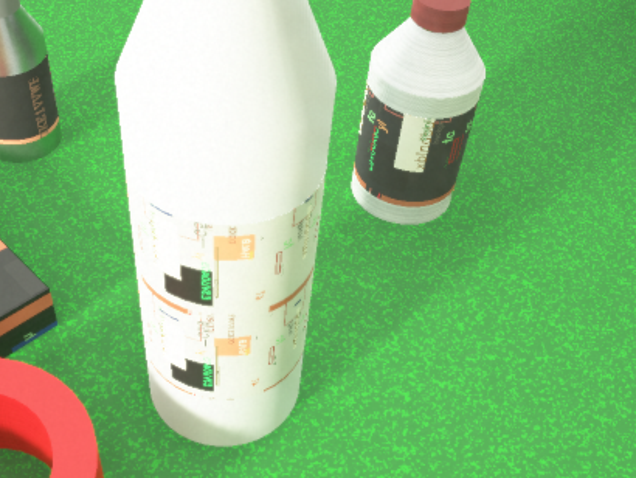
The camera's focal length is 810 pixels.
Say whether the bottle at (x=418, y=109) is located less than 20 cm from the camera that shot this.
Nope.
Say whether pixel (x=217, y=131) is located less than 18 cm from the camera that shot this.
Nope.
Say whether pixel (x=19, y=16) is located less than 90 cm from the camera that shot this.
Yep.
